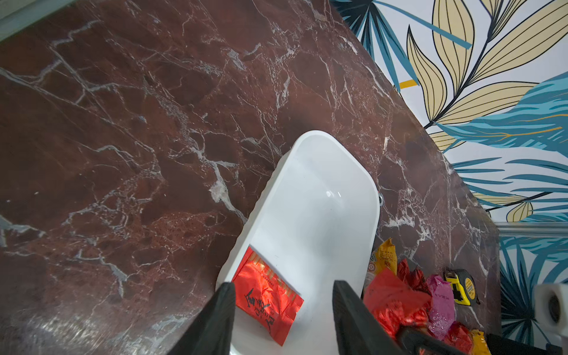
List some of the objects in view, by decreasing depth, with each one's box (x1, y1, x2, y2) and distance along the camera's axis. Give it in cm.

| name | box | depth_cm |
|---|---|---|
| yellow tape measure | [444, 269, 480, 306] | 44.8 |
| red snack packet | [397, 259, 431, 296] | 37.4 |
| pink snack packet | [426, 275, 455, 340] | 37.0 |
| yellow snack packet | [374, 238, 398, 275] | 31.7 |
| white plastic tray | [217, 131, 380, 355] | 30.6 |
| red snack packet | [232, 246, 304, 346] | 23.3 |

